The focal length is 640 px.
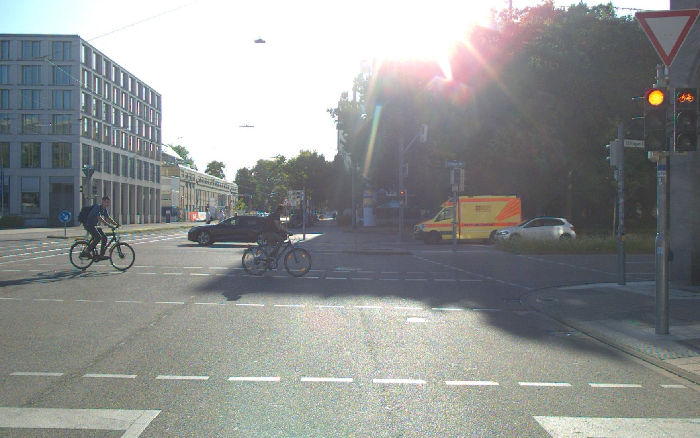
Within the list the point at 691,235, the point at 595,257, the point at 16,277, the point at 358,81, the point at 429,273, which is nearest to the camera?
the point at 691,235

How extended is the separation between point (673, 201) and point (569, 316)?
580 cm

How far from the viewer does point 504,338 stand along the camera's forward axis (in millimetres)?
8659

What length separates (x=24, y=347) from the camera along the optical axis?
24.4 feet

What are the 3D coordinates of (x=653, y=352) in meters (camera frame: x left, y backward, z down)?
(-3.66, -7.73, 1.53)

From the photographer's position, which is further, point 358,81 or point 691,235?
point 358,81

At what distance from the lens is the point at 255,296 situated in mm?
12470

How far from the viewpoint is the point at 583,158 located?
142ft

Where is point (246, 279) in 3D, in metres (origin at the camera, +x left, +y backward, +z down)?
(2.51, -15.60, 1.39)

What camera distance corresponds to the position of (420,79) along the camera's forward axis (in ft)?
150

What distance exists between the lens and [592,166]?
42891 mm

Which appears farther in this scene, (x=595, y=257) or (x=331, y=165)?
(x=331, y=165)

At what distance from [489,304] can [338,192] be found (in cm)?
6137

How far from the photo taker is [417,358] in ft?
23.8

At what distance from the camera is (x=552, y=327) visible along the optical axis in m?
9.54

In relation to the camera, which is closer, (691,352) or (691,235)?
(691,352)

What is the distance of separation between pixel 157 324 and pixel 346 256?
14.6 m

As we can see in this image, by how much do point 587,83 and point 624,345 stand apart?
121 feet

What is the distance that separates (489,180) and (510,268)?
28380 mm

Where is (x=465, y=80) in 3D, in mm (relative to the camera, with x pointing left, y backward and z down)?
(-8052, -44694, -9173)

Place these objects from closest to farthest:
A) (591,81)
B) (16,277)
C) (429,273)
(16,277), (429,273), (591,81)

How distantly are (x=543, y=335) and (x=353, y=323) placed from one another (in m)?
2.70

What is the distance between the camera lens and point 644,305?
11.0m
